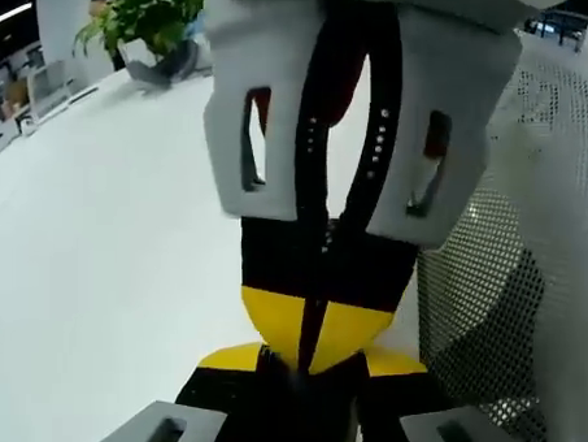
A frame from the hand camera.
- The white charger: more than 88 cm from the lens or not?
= No white charger visible.
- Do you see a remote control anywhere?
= No.
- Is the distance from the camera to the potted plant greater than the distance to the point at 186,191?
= Yes.
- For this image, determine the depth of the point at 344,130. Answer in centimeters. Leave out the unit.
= 28.5
